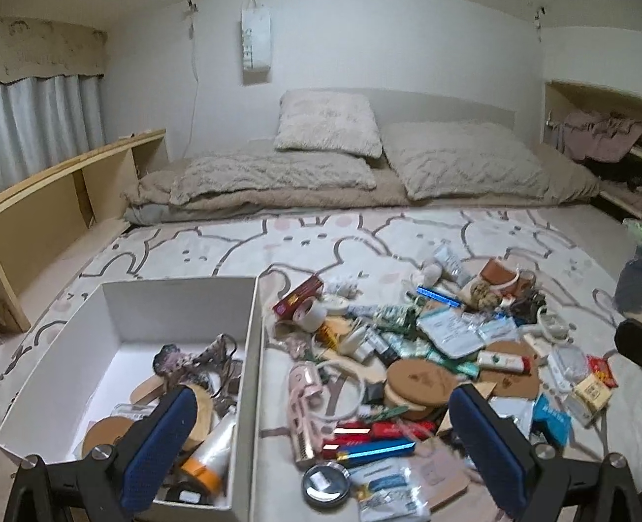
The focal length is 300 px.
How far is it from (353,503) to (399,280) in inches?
16.51

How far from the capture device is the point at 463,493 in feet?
0.703

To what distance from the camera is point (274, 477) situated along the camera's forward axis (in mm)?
254

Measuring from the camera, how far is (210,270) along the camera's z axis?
0.657 meters

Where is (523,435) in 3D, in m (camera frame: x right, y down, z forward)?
(0.061, 0.049, 0.064)

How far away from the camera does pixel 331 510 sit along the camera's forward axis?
217mm

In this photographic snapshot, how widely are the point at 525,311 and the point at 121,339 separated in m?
0.705

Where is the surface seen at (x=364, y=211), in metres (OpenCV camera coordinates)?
(0.133, -0.156, 0.929)

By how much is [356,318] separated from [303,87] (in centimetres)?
110.8

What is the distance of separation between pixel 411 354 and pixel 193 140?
4.216ft

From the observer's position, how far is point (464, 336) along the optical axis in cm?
39.0

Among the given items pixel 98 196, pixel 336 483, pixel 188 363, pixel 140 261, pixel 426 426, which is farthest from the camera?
pixel 98 196

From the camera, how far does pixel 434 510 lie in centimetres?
20.4

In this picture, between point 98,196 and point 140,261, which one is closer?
point 140,261

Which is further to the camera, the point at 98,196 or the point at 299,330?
the point at 98,196

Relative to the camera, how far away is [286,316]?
1.464 ft

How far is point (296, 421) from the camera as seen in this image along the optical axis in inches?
12.04

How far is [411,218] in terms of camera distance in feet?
2.816

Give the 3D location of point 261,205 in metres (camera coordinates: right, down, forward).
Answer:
(-0.188, -0.178, 0.938)

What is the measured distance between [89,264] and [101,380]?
458 millimetres

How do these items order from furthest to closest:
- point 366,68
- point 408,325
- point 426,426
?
point 366,68 → point 408,325 → point 426,426

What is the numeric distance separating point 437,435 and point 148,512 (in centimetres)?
29.9

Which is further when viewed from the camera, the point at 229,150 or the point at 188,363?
the point at 229,150
